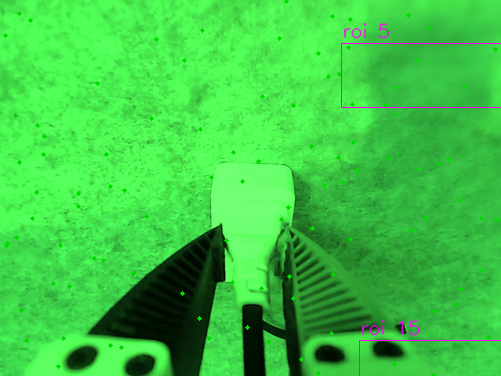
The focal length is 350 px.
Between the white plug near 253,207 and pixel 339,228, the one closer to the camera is the white plug near 253,207.
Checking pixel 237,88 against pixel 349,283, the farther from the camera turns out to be pixel 237,88.
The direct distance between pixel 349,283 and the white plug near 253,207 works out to 4.7 cm.
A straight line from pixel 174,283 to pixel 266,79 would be 7.7 cm long.
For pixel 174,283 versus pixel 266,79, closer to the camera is pixel 174,283.
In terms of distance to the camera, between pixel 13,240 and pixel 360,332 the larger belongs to pixel 13,240.
